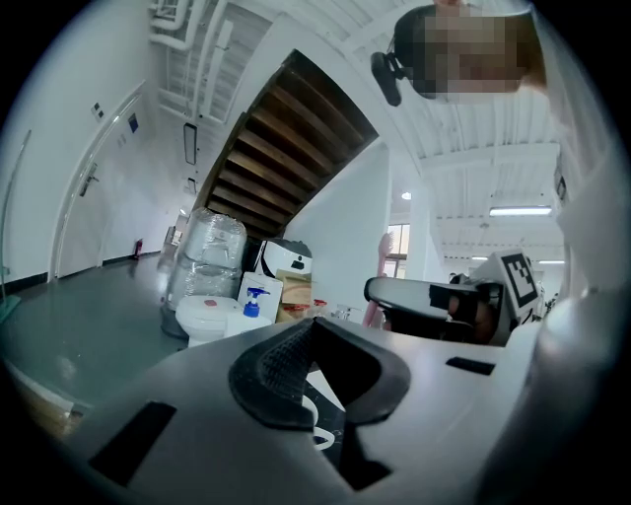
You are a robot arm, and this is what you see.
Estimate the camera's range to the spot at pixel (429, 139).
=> 1.29 meters
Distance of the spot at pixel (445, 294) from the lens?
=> 0.10 meters
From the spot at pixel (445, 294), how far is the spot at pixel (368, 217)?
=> 1.39 meters
